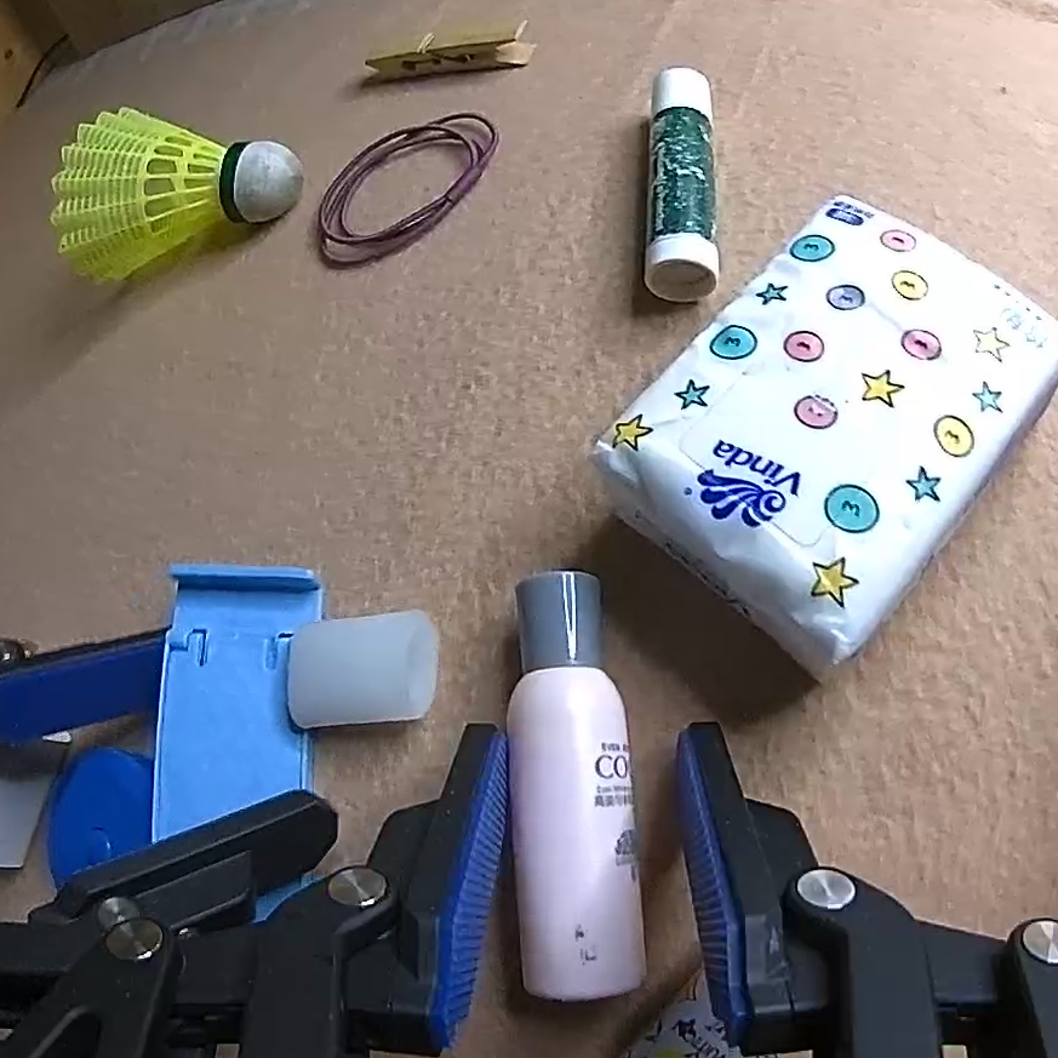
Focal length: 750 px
Input: If the grey cap seen at x=560, y=622 rested centered on top of the tissue pack seen at x=829, y=441, would it hide the tissue pack seen at x=829, y=441 from a camera looking straight down?
1) no
2) yes
Output: 1) no
Input: The arm sets a ruler down so it separates the tissue pack seen at x=829, y=441 from the grey cap seen at x=560, y=622. Which side of the ruler is the tissue pack seen at x=829, y=441 on in the image, left or right?
1) left
2) right
Output: 2) right
Input: If the two vertical halves of the frame changed places, would the tissue pack seen at x=829, y=441 be found to the right of the centre line?
1) no
2) yes
Output: 1) no
